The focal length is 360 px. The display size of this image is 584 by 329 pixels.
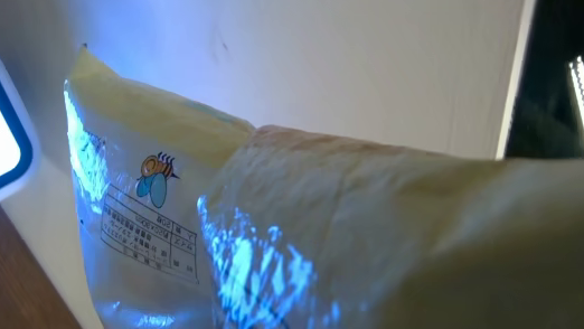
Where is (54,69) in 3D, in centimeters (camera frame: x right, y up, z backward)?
(-15.2, 6.1, -22.4)

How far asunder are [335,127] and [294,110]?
0.03m

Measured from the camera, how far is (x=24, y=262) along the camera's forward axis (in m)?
0.30

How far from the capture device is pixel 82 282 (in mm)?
328

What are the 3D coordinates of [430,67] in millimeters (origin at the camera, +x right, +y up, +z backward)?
(81, 57, -215)

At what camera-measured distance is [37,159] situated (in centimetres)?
20.6

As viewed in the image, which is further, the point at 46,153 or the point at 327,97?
the point at 46,153

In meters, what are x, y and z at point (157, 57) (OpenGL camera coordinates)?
(-0.083, 0.066, -0.218)

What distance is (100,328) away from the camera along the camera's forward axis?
366 mm

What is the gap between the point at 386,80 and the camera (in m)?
0.22

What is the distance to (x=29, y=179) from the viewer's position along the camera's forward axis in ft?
0.67

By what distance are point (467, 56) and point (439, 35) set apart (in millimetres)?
22

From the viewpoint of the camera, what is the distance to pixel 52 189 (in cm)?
27.3

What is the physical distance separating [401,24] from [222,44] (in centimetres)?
10.4

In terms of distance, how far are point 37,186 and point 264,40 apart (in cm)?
21.1

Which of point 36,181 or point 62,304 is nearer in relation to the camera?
point 36,181

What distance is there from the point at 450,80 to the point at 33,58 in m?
0.26

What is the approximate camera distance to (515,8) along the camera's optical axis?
0.647ft

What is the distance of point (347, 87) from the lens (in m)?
0.22

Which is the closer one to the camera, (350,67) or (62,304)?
(350,67)

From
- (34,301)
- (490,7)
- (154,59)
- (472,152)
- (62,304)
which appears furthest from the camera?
(62,304)

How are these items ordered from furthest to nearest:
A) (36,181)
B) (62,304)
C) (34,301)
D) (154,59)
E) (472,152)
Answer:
1. (62,304)
2. (34,301)
3. (36,181)
4. (472,152)
5. (154,59)

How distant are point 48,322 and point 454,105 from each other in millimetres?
383
